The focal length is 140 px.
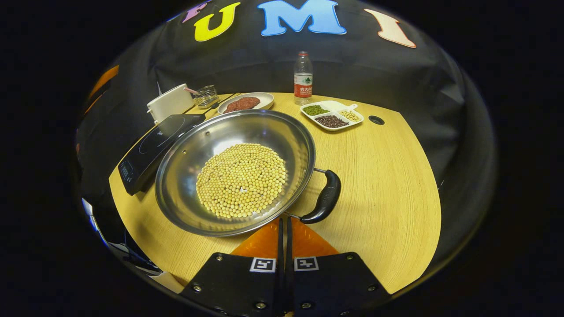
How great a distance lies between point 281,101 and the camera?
48.6 cm

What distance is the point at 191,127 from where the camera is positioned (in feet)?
1.094

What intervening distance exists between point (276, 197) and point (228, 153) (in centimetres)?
14.2

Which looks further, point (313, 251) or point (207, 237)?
point (207, 237)

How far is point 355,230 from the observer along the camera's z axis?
0.157 metres

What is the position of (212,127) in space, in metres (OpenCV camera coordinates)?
(-0.148, -0.083, 0.263)

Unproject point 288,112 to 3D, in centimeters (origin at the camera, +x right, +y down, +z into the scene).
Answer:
(1.8, -17.5, 41.7)

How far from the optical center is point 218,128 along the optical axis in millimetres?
268

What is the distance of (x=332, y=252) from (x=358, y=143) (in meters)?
0.280

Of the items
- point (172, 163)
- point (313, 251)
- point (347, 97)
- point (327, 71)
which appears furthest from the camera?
point (347, 97)

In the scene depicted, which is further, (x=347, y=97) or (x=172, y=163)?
(x=347, y=97)

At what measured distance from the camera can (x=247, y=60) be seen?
0.459 m

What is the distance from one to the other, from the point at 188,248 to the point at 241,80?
73.2 centimetres

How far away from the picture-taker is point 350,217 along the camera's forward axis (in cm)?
17.5

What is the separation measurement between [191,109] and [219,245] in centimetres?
67.9

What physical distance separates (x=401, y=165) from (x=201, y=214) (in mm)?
392

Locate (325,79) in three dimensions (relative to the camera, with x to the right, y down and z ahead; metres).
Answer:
(0.169, -0.368, 0.447)

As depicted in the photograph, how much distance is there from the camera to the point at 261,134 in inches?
10.70

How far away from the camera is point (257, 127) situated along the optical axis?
0.272 meters

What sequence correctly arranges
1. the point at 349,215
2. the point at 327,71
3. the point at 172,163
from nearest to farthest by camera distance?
1. the point at 349,215
2. the point at 172,163
3. the point at 327,71

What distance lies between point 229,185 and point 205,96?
531 mm

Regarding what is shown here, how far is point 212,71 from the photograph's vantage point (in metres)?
0.526

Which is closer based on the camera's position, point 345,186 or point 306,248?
point 306,248
